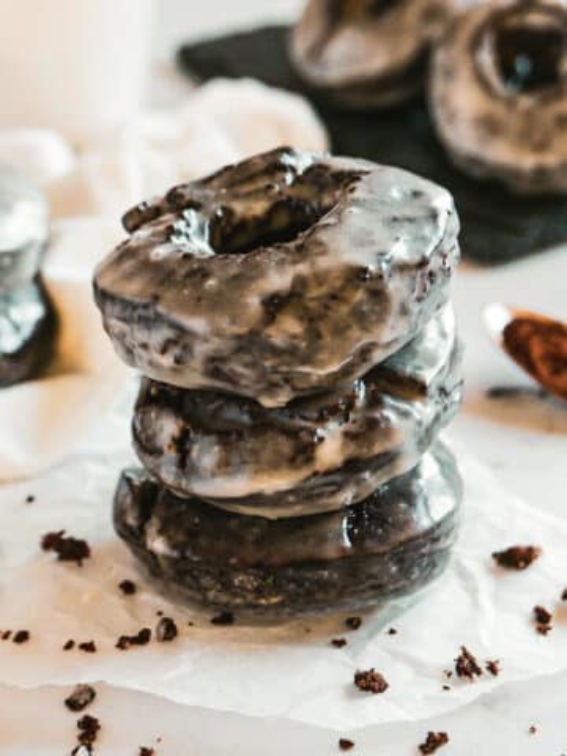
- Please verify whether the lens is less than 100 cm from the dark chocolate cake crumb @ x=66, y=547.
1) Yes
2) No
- 1)
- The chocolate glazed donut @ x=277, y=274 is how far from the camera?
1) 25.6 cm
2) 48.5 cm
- 2)
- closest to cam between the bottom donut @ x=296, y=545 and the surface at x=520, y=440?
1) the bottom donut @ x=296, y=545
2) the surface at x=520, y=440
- 1)
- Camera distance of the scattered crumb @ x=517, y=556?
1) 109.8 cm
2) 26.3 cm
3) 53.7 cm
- 3)
